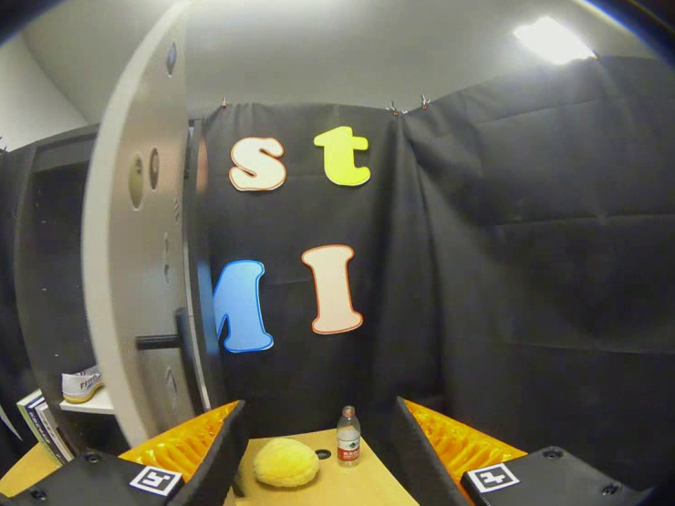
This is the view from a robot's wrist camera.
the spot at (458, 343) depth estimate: 93 cm
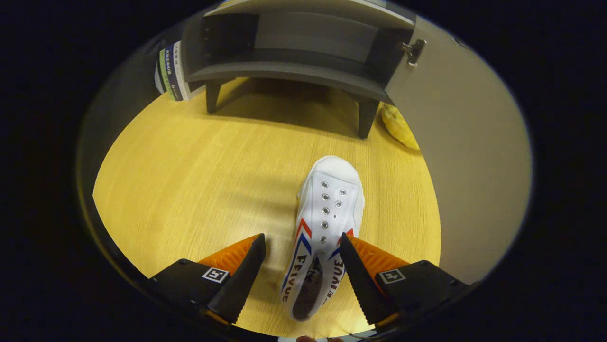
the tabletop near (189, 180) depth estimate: 18 cm
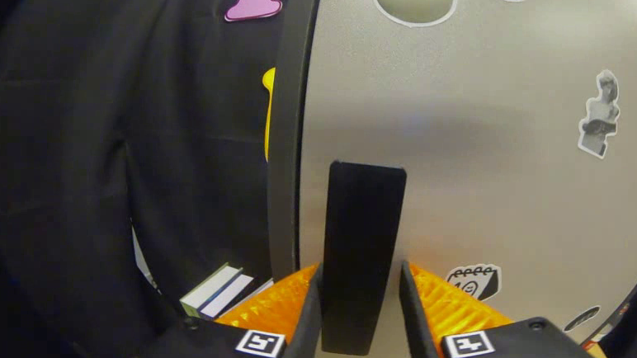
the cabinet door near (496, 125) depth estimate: 11 cm
